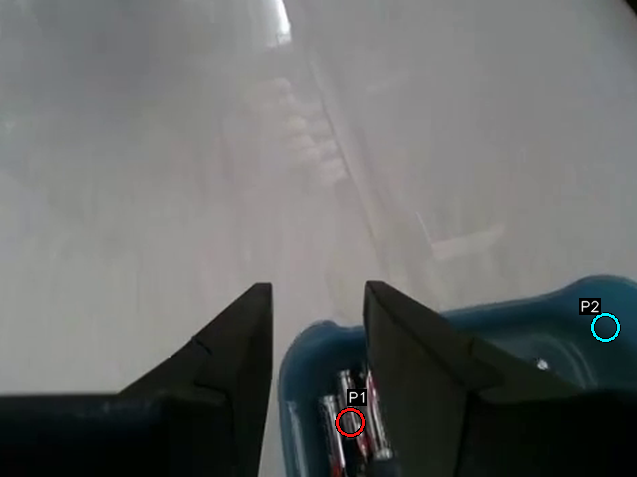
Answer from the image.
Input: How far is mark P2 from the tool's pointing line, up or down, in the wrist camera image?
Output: Looks like 0.049 m down.
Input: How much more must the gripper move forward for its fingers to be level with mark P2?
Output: Around 0.066 m forward.
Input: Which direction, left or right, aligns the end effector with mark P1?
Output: right
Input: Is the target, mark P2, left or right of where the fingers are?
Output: For mark P2, it's right.
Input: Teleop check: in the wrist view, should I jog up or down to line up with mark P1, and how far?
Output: 0.101 m down in the tool frame.
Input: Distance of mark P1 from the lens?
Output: Mark P1 sits about 0.207 m away.
